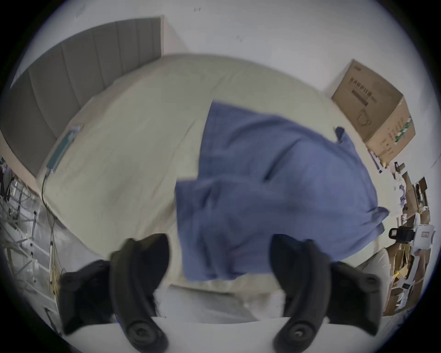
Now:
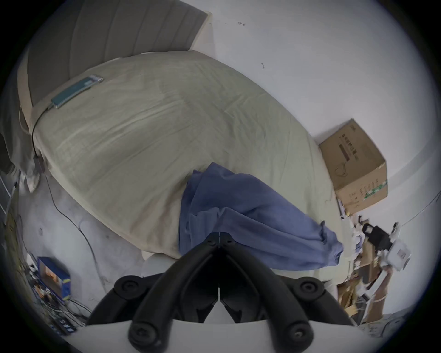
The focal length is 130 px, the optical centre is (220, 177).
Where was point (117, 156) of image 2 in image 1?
[109, 196]
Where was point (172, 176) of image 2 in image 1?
[164, 198]
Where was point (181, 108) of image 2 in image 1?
[161, 117]
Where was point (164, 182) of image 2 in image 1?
[157, 208]
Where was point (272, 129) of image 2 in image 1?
[274, 98]
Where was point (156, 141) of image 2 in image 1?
[140, 166]
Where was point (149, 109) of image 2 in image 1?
[128, 134]
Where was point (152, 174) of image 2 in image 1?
[143, 203]
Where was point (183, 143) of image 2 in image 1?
[169, 156]
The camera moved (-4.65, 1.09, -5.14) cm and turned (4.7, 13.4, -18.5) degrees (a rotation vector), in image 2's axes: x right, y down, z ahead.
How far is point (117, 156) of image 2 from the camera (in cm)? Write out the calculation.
Match in image 1: (109, 196)
Lens distortion: too large to triangulate
Depth ~ 16.0 cm
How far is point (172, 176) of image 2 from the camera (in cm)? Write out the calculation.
Match in image 1: (164, 198)
Lens distortion: small
Without the rotation = (164, 198) rotated by (-4.7, -13.4, 18.5) degrees = (116, 185)
Shift in x = 116 - 172 = -56 px
Pixels from centre = 116 - 220 = -104 px
Depth = (focal length * move right - pixels from centre * move ahead) / shift = (130 * (-4.65) - (-104) * (-5.14)) / (-56) = (-604.5 - 534.56) / (-56) = -1139.06 / (-56) = 20.3 cm
